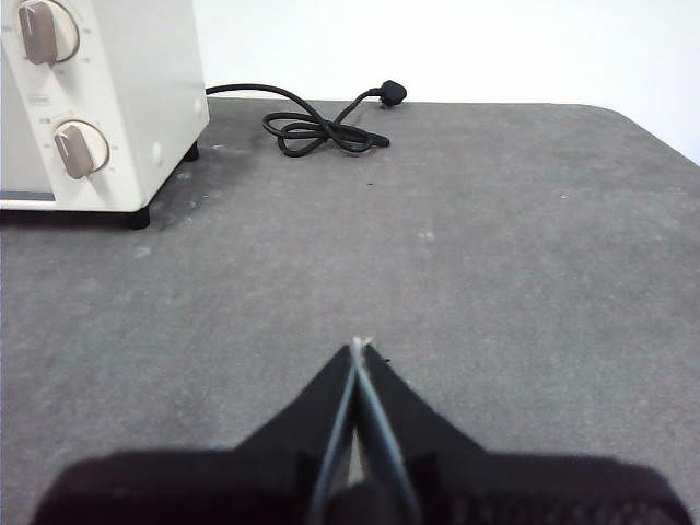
Between the surface at 419,183 and the surface at 321,251, the lens is nearest to the surface at 321,251.
From the viewpoint of this photo, the surface at 438,330 is 316 mm away.
The estimated distance from the surface at 205,257 to the surface at 438,330 is 183 mm.
The surface at 429,138 sits 610 mm from the camera.
The camera is separated from the surface at 205,257 by 374 mm.
